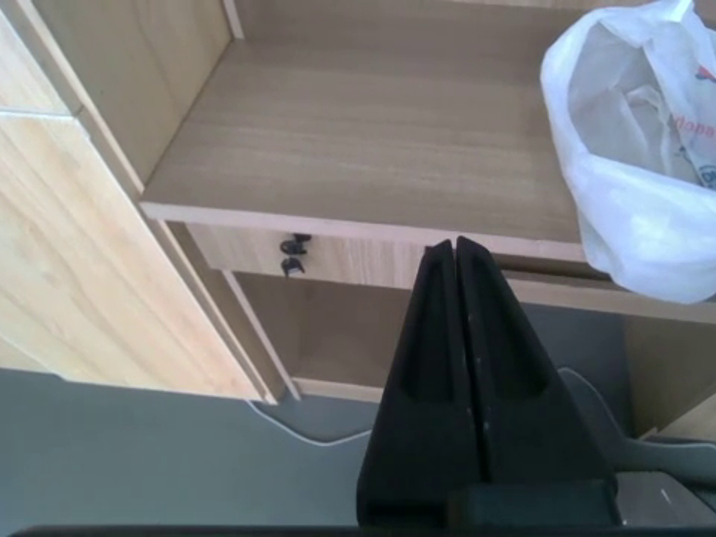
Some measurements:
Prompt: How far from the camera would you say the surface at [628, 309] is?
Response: 605 millimetres

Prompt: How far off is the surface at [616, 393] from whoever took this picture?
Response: 1125 millimetres

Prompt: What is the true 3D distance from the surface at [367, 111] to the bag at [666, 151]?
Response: 375 millimetres

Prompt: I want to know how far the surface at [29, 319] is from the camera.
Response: 899 millimetres

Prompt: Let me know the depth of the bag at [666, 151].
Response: 568 millimetres

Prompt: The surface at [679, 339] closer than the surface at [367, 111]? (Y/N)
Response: N

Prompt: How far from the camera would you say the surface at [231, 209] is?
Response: 568 millimetres

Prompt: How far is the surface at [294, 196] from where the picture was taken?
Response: 571 millimetres

